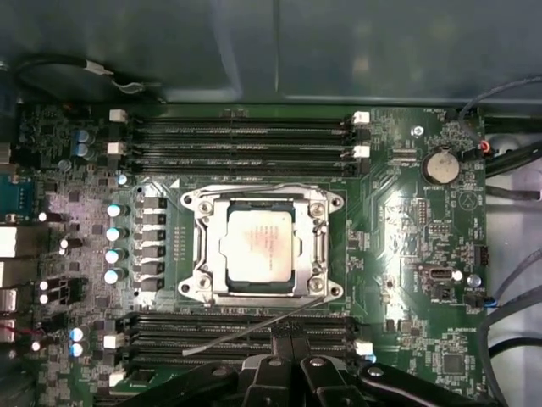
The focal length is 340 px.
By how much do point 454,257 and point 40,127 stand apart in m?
0.281

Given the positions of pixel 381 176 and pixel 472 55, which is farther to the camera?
pixel 381 176

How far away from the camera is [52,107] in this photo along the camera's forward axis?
0.722 ft

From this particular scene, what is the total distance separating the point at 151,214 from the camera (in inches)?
8.19

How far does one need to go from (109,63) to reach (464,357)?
0.880 feet

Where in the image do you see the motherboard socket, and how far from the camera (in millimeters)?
(263,244), 205 millimeters

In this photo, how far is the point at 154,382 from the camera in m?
0.202

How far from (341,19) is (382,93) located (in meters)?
0.084

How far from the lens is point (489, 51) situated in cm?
15.1

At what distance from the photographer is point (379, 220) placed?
213mm

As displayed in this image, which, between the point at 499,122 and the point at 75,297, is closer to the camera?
the point at 75,297

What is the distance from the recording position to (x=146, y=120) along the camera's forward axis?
215 mm

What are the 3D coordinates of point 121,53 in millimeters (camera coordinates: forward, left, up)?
(164, 73, 76)

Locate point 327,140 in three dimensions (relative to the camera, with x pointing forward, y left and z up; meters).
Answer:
(0.211, -0.036, 0.042)

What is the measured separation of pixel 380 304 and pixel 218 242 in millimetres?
108

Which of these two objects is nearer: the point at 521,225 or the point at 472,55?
the point at 472,55

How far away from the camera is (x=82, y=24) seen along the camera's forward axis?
0.140 m

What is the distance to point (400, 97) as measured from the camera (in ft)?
0.679

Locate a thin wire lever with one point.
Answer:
(254, 326)
